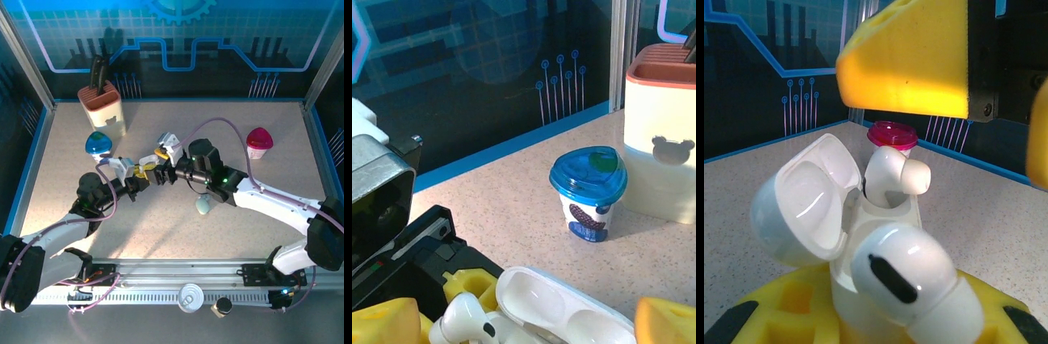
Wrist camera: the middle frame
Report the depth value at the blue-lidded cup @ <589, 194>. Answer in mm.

376mm

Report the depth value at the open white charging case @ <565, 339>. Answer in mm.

114mm

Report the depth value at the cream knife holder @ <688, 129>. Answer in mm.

356mm

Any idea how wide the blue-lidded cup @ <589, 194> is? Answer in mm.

92mm

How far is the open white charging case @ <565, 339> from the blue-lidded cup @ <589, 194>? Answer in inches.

10.9in

